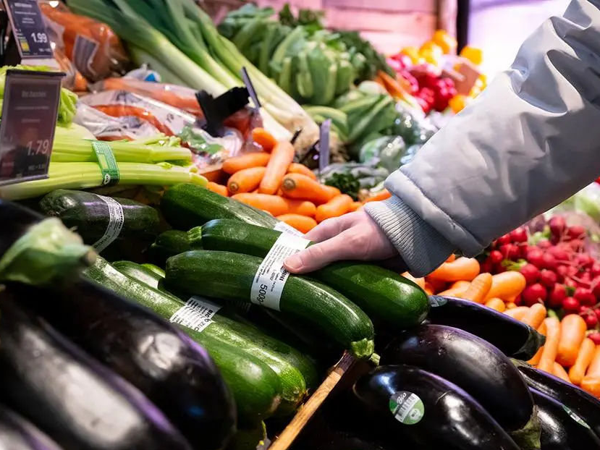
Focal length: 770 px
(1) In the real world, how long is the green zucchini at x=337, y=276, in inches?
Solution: 9.1
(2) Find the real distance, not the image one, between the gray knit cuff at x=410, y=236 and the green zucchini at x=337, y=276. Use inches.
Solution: 3.7
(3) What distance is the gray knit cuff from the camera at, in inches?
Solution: 29.9
